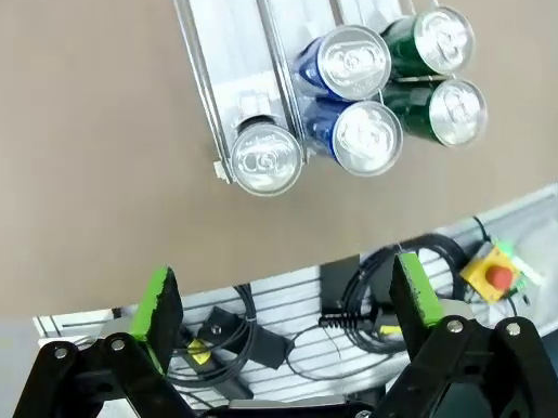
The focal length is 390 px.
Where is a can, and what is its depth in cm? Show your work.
Position in the image: (346, 63)
Edge pixels: (320, 37), (376, 93)
Apparent size = √((376 − 320)² + (93 − 37)²) = 79 px
Real size ≈ 5.4 cm
Distance = focal length × real size ÷ apparent size = 390 × 5.4 ÷ 79 = 26.7 cm
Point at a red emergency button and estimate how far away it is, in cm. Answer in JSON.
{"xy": [497, 276], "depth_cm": 49.7}
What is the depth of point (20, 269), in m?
0.424
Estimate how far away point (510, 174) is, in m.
0.424
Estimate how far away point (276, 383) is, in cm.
62.3
